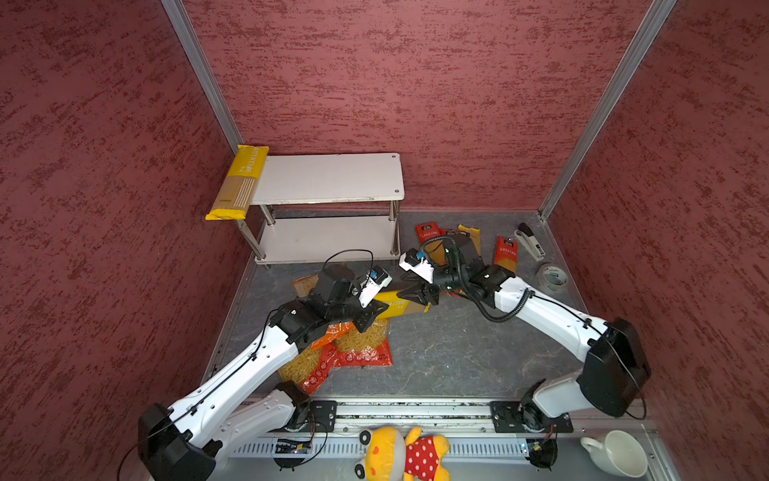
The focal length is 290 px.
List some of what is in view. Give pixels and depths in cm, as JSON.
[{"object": "yellow plush toy", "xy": [391, 454], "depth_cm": 64.0}, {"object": "white black stapler", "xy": [522, 232], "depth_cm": 111.7}, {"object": "grey tape roll", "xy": [552, 278], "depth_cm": 103.0}, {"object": "white ceramic cup", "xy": [618, 449], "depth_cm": 70.7}]
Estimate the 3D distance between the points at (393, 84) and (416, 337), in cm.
76.4
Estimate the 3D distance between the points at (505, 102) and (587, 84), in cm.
23.9
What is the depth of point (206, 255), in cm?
87.1
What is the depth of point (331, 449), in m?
0.716
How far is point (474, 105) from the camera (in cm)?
90.6
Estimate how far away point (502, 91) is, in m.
0.876
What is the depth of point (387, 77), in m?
0.840
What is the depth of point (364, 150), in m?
1.032
